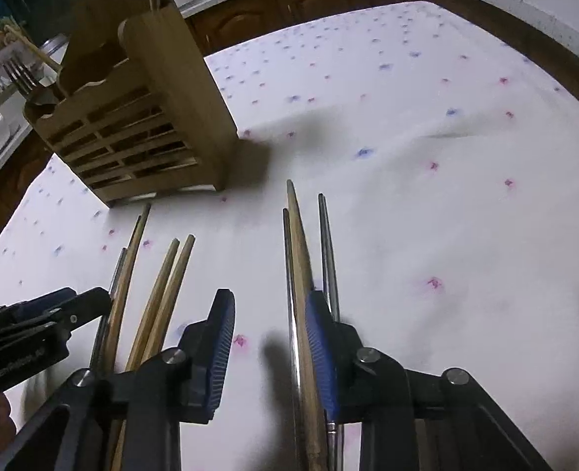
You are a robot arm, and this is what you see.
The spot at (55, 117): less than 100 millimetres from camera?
No.
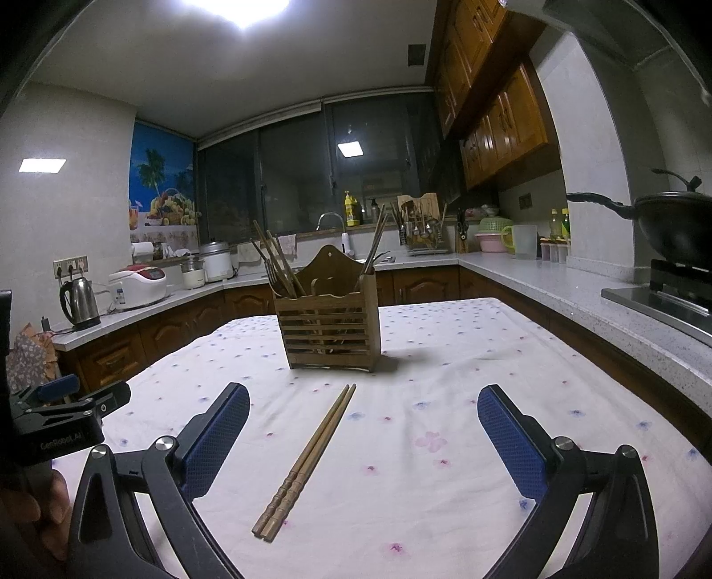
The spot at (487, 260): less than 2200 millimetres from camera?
Yes.
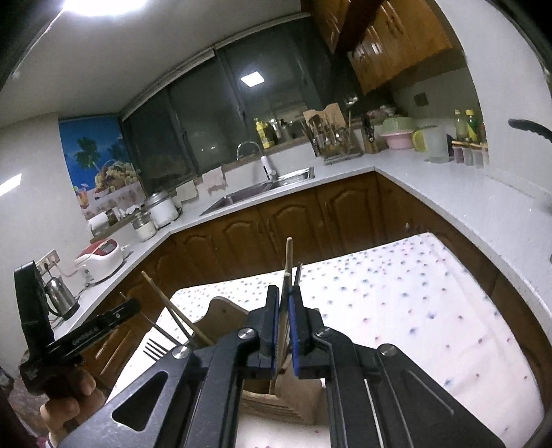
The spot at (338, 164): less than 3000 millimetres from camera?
Yes.
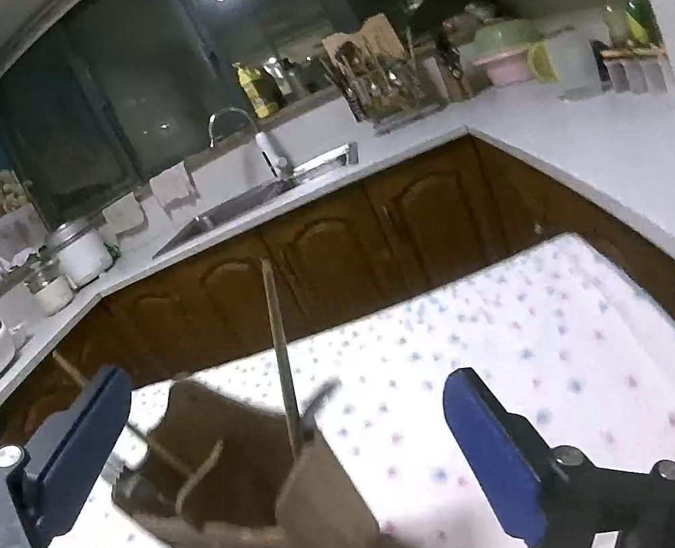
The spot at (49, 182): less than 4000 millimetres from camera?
Yes.
